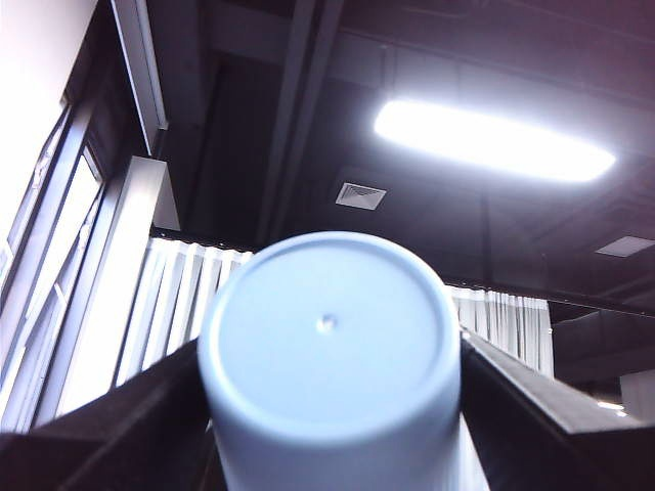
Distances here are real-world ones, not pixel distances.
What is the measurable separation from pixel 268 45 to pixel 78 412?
317.1 cm

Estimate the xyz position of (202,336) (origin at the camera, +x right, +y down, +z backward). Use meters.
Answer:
(-0.030, 0.020, -0.105)

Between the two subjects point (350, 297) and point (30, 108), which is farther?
point (30, 108)

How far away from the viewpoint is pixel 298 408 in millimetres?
91

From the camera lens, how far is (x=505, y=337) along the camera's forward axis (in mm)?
3894

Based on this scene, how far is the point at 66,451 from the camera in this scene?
73 mm

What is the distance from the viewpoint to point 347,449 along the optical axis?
87 millimetres

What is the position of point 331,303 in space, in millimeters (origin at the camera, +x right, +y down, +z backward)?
(-1, 13, -109)

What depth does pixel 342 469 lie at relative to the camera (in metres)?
0.089

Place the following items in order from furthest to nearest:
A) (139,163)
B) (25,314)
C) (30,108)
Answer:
(139,163) → (25,314) → (30,108)

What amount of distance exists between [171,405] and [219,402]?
0.020 metres

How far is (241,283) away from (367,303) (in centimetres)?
3.2

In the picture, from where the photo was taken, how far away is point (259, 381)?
0.095 m

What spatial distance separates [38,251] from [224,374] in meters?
2.790

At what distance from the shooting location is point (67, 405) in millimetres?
2711

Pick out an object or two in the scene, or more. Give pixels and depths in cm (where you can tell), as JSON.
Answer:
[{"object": "pale blue cup", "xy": [328, 339], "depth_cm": 10.1}, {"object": "ceiling lamp", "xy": [491, 138]}]

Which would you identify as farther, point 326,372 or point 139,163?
point 139,163

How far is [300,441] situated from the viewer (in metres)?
0.087
